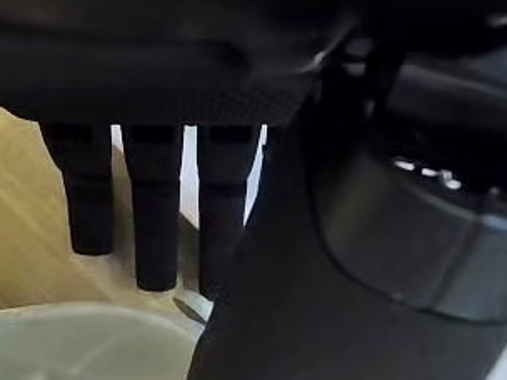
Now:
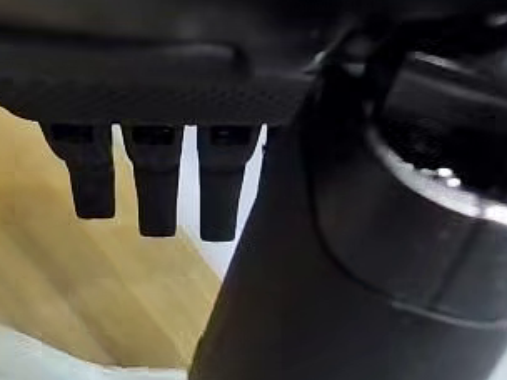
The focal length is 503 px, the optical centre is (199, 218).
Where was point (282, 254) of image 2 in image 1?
on the gripper
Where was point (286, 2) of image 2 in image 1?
on the gripper
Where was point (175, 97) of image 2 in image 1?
on the gripper
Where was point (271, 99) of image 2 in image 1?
on the gripper
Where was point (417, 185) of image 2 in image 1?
moved
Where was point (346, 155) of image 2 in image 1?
on the gripper
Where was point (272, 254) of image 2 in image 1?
on the gripper
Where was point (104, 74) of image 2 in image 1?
on the gripper
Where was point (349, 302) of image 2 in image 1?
on the gripper
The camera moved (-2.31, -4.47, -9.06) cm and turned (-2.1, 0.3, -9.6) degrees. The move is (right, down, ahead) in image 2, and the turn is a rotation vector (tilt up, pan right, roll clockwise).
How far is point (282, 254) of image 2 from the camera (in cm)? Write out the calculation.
Match in image 1: it moves with the camera, so can't triangulate
Depth by eye: about 6.4 cm
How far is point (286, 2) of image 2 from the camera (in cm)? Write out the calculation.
Match in image 1: it moves with the camera, so can't triangulate
Depth by eye: about 4.9 cm
